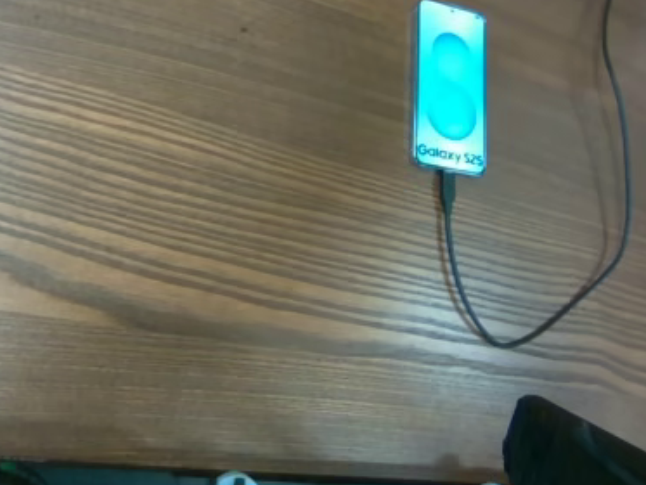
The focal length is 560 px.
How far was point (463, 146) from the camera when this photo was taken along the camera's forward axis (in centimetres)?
48.1

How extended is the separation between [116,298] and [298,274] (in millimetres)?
129

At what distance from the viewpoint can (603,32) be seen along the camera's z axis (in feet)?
1.929

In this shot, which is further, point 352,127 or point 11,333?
point 352,127

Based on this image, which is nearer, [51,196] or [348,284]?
[51,196]

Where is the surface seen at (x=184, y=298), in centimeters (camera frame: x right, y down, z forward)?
(-9.3, 3.7, 36.6)

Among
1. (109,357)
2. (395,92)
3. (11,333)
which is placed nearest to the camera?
(11,333)

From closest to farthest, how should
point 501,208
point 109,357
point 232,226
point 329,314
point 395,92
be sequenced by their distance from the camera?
point 109,357 → point 232,226 → point 329,314 → point 395,92 → point 501,208

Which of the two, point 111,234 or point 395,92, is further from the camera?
point 395,92

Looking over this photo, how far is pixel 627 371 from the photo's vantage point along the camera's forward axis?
55.2 cm

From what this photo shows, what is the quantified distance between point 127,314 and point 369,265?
0.184 meters

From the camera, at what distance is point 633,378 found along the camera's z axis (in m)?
0.553

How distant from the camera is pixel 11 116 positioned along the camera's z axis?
324 mm

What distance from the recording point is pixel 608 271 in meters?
0.554

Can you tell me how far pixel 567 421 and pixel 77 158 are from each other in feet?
1.079

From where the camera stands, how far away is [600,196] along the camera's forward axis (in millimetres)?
560

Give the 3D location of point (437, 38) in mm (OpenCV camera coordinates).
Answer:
(93, -170, 482)

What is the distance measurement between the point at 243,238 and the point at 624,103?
422 mm

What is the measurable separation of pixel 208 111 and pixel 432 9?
0.724 ft

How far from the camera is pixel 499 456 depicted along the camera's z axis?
47.5cm

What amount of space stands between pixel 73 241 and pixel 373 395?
24.1 cm

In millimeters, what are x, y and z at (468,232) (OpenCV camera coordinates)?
(117, -8, 483)

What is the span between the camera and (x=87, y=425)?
1.084 ft
